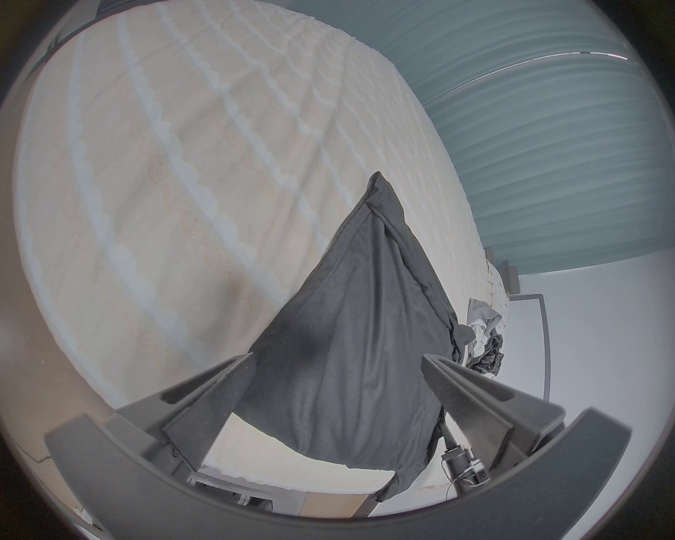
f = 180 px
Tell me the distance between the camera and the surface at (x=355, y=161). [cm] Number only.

24.4

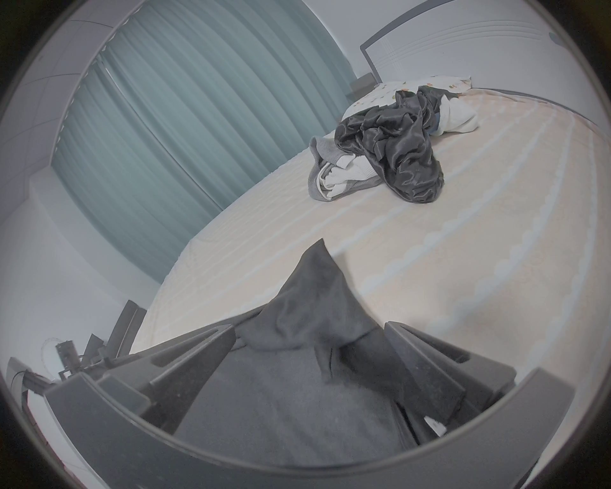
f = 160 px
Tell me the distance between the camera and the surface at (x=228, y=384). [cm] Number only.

16.8

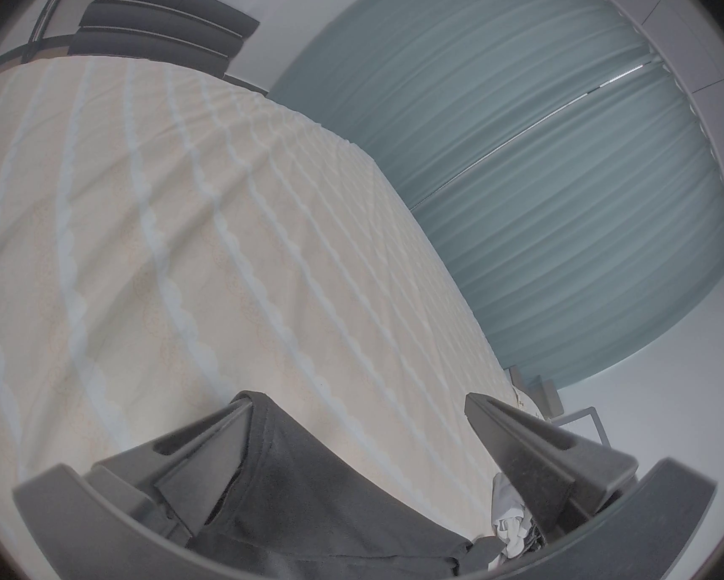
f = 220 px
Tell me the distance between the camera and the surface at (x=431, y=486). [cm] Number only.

23.6

